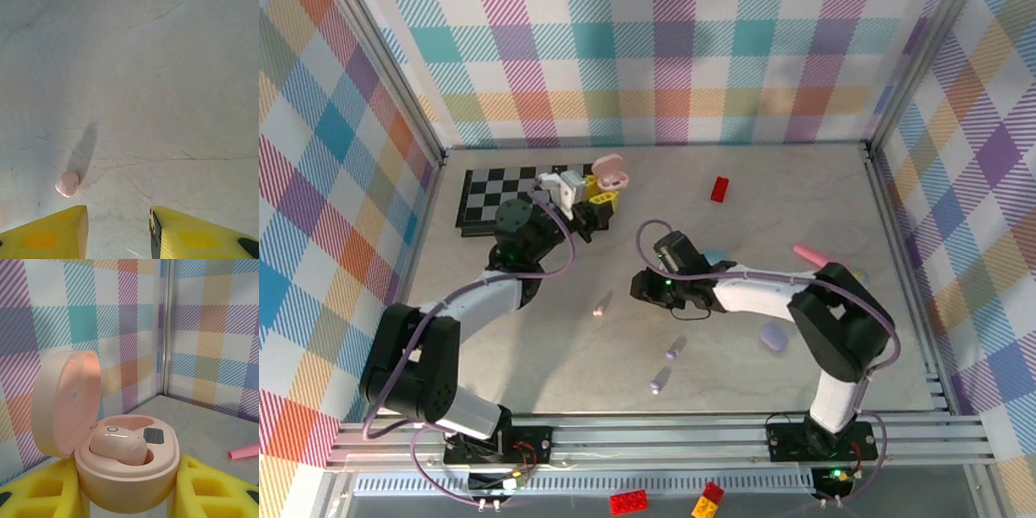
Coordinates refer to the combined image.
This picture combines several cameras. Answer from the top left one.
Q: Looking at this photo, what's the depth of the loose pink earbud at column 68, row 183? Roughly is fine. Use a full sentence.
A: From the lens, the loose pink earbud at column 68, row 183 is about 17 cm away.
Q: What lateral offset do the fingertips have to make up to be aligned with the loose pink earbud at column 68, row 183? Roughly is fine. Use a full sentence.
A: Compared with the fingertips, the loose pink earbud at column 68, row 183 sits off to the side by 4 cm to the left.
